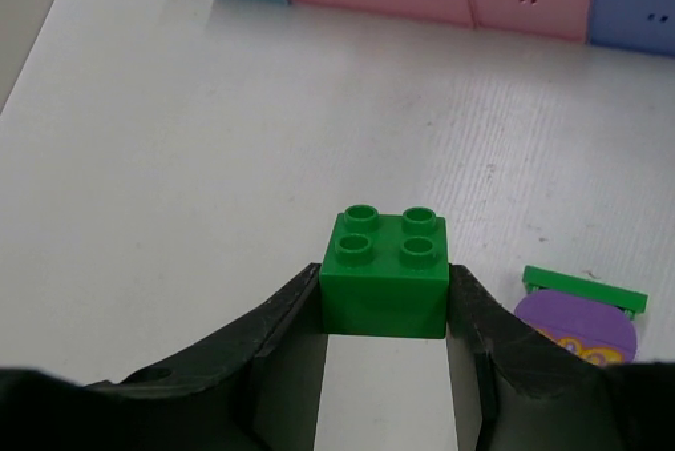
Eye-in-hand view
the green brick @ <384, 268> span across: 3.2 cm.
